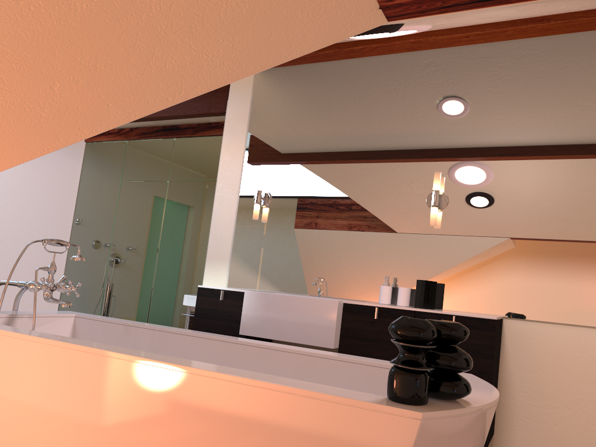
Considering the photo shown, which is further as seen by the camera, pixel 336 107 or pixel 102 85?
pixel 336 107

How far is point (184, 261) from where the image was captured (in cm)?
527

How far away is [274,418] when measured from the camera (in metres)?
1.33

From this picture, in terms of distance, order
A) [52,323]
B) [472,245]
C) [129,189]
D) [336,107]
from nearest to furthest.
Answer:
[52,323] → [472,245] → [336,107] → [129,189]

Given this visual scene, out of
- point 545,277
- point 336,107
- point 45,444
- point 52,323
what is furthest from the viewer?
point 336,107

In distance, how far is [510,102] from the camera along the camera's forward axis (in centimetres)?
308

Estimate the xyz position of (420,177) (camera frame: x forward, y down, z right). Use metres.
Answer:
(3.24, -0.42, 0.77)

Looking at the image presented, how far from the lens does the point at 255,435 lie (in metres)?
1.35

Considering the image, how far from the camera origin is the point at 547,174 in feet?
9.57

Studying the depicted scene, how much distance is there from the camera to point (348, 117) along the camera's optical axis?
11.6 ft

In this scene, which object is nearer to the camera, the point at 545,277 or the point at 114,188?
the point at 545,277

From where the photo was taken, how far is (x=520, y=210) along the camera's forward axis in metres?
2.95

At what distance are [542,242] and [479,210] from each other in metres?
0.39

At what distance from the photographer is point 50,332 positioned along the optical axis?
252 centimetres

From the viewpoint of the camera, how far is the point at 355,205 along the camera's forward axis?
3.40 m

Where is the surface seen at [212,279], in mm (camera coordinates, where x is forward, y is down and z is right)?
(3826, 264, -633)

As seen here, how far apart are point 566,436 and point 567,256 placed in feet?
3.14

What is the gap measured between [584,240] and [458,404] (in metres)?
1.92

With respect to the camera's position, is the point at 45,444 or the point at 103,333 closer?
the point at 45,444

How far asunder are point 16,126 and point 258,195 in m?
2.57

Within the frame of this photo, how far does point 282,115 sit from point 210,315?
1.53 meters

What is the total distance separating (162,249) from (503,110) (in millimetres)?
3636

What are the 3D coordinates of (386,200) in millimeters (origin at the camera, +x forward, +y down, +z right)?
(3309, -280, 566)
